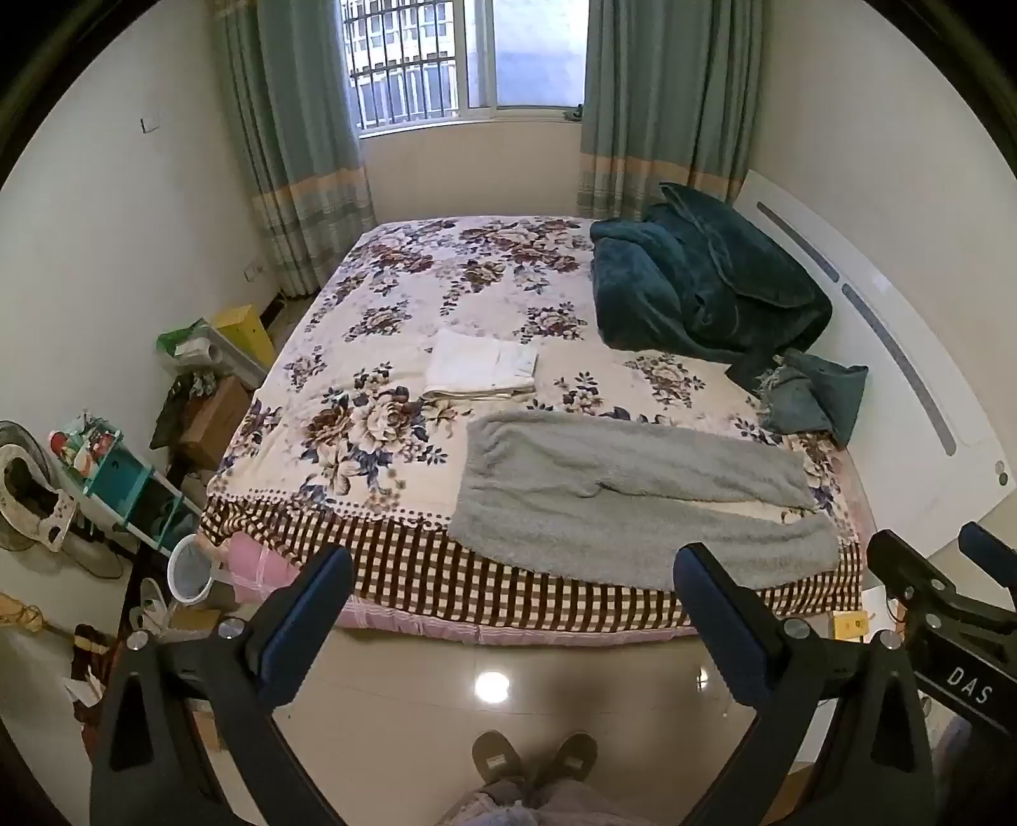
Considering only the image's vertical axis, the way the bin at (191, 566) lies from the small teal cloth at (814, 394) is down.
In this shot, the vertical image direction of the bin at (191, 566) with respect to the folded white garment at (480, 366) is down.
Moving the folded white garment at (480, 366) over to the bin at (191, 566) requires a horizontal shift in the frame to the left.
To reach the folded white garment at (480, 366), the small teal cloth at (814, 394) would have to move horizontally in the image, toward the left.
